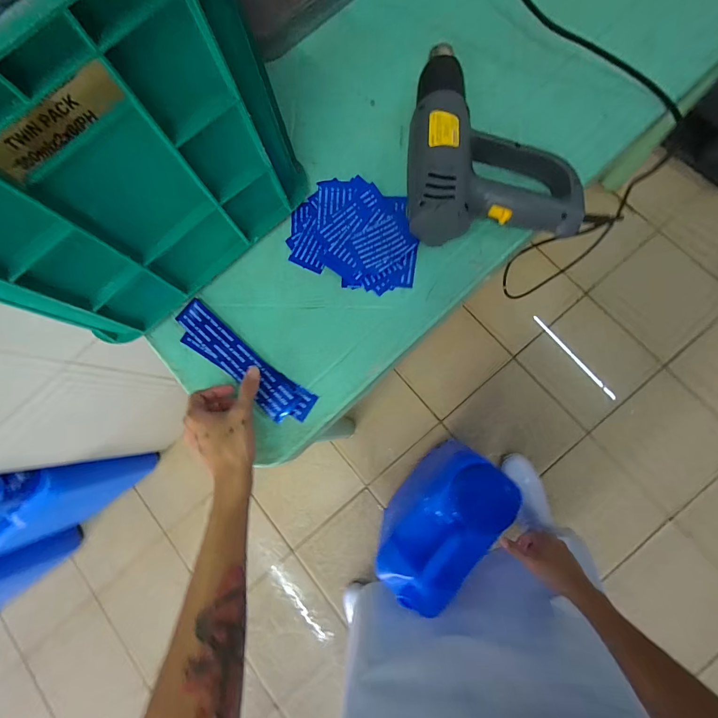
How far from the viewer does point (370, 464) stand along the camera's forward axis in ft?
3.562

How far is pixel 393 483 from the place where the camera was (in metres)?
1.071

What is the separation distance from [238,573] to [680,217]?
1.407m

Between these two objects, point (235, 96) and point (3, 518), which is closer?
point (235, 96)

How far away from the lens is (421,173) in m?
0.417

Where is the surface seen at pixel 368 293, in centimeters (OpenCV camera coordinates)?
(1.2, -8.5, 46.9)

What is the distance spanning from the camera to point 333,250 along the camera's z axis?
476 mm

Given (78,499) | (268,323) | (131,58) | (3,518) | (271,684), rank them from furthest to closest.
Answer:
(271,684)
(78,499)
(3,518)
(268,323)
(131,58)

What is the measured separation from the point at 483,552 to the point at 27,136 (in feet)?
2.721

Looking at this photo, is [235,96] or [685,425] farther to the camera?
[685,425]

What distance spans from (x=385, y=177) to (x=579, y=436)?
919 millimetres

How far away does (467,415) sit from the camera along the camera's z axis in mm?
1077

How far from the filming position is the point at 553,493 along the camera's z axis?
40.19 inches

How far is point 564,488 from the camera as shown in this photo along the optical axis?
3.330 ft

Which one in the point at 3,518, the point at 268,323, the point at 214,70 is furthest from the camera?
the point at 3,518

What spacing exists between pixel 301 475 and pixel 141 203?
884 millimetres

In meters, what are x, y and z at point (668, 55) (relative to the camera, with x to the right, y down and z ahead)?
(0.394, -0.387, 0.463)

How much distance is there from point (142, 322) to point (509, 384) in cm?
95.2

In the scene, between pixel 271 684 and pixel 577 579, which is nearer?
pixel 577 579

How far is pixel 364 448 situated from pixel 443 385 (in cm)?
30.1

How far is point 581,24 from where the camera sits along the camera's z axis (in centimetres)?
48.4

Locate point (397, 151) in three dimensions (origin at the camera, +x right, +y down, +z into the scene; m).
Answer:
(0.053, -0.285, 0.499)

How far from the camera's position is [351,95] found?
523 mm
